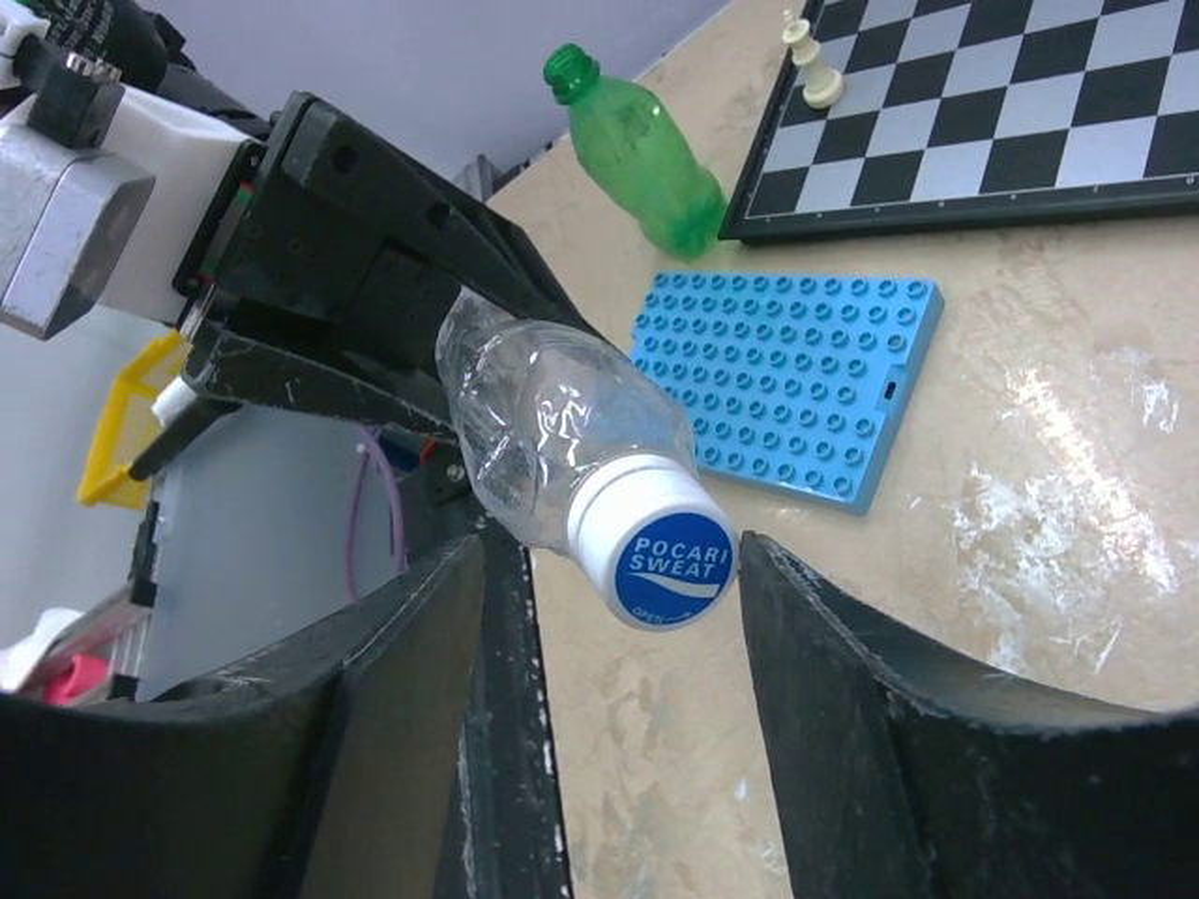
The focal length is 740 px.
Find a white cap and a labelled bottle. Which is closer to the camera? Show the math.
White cap: pixel (651, 538), depth ≈ 13.5 cm
Labelled bottle: pixel (576, 444), depth ≈ 16.6 cm
Depths: 13.5 < 16.6
Closer: white cap
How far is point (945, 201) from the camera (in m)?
0.39
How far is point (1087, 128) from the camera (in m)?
0.35
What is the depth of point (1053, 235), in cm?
36.5
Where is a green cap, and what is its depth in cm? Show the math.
Position in the image: (572, 70)
Opposite edges: (551, 55), (585, 90)
Apparent size = sqrt((585 - 551)^2 + (90 - 55)^2) = 49 px
Physical size ≈ 2.7 cm
Depth = focal length * physical size / apparent size = 740 * 2.7 / 49 = 40.8 cm
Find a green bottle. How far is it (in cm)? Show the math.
Position in the image: (630, 148)
Opposite edges: (559, 51), (706, 247)
Apparent size = sqrt((706 - 559)^2 + (247 - 51)^2) = 245 px
Physical size ≈ 15.5 cm
Depth = focal length * physical size / apparent size = 740 * 15.5 / 245 = 46.8 cm
